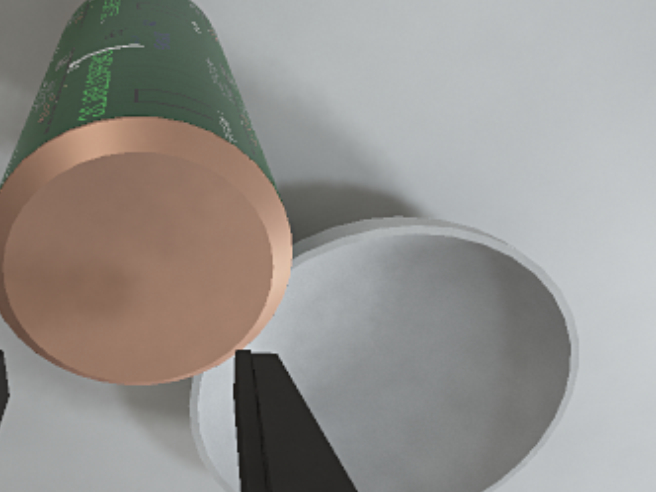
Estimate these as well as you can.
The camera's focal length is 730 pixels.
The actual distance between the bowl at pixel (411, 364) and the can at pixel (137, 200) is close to 22.0 cm.
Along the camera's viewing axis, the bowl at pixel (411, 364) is 31.6 cm out.
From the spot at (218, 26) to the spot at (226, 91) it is 9.5 cm.
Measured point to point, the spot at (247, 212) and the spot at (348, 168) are 15.4 cm apart.
